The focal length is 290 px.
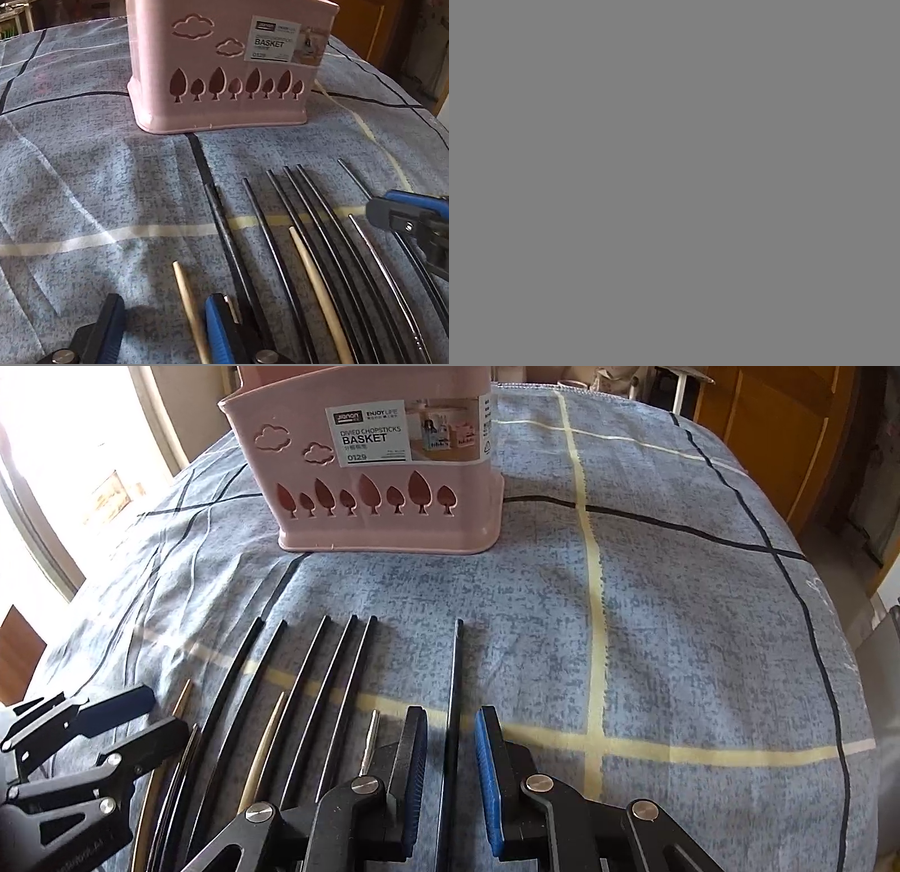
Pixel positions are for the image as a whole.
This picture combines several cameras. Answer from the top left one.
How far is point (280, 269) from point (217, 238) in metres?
0.04

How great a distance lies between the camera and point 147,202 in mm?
152

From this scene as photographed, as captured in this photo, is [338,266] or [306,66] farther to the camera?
[306,66]

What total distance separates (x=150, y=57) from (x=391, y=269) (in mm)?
197

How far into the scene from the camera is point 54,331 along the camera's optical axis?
95 millimetres

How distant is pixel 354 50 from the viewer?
1502mm

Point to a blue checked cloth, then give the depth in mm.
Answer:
(29, 204), 139 mm

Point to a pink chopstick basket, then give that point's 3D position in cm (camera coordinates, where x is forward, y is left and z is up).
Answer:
(161, 54), at (16.7, 3.5, 8.1)

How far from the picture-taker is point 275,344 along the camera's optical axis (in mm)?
112

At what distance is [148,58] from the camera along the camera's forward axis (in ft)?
0.56

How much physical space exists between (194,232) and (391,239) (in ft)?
0.43

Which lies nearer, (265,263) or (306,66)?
(265,263)

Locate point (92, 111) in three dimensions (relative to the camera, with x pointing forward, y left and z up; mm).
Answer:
(212, 102, 60)

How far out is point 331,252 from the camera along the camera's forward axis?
15.1 cm

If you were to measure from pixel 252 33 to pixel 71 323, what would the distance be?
195 mm

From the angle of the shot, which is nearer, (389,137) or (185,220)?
(185,220)

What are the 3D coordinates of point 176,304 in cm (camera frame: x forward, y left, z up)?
(11.7, 2.0, -5.3)

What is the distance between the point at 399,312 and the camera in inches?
5.22

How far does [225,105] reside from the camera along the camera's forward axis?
211 millimetres
